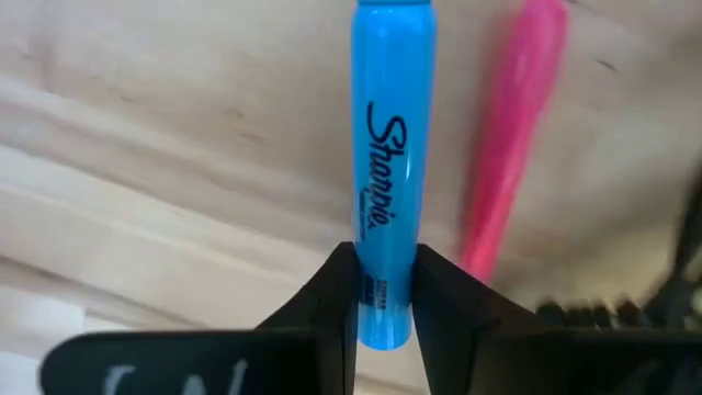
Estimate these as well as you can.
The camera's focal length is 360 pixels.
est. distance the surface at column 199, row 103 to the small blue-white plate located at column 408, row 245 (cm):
can't see any small blue-white plate
